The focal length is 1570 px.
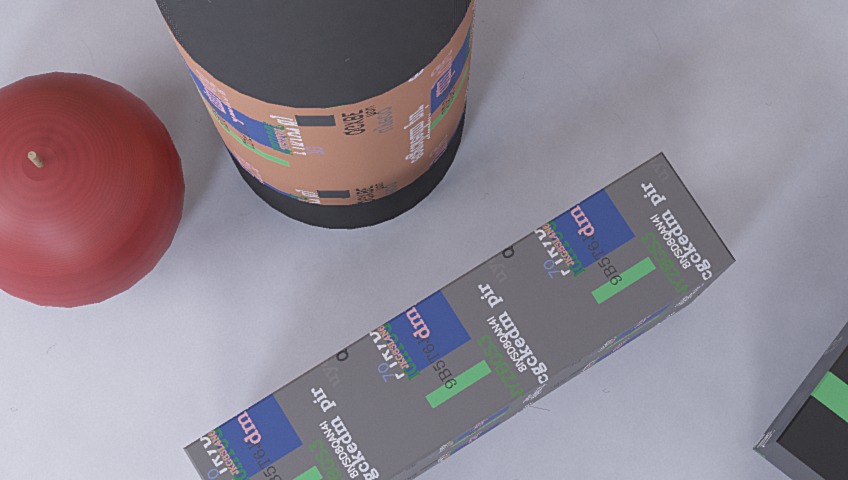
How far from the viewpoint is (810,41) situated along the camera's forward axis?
57.5cm

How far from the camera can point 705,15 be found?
57.7 cm

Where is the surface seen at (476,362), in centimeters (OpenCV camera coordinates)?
(1.6, 3.6, 46.5)

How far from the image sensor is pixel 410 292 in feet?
1.826

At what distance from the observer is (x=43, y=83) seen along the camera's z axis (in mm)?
508

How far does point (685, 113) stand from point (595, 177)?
4.1 cm

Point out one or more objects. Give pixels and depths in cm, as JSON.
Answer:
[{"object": "box", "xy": [482, 342], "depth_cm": 46.6}]

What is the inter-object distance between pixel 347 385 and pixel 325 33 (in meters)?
0.143

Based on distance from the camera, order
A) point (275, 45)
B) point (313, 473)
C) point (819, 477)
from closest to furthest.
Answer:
1. point (275, 45)
2. point (313, 473)
3. point (819, 477)

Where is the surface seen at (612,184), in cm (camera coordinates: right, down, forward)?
(5.7, -1.7, 47.6)

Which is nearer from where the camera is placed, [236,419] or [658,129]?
[236,419]

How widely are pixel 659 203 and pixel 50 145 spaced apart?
19.0 centimetres

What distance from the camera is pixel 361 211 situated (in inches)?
21.07

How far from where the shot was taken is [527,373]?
18.28 inches

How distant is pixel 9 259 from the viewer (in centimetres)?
49.7

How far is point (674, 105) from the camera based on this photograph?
0.570m

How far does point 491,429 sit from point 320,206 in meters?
0.098

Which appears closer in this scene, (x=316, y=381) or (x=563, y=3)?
(x=316, y=381)
